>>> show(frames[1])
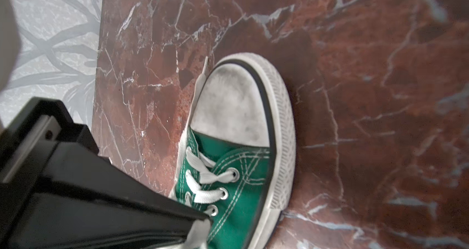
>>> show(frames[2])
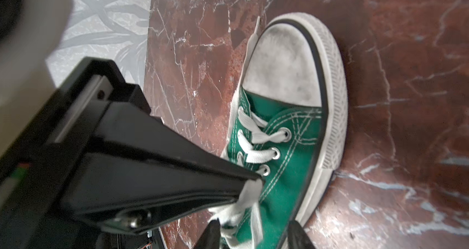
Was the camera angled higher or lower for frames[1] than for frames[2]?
higher
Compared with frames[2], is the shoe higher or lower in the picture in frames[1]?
lower
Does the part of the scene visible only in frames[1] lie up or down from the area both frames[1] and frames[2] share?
up
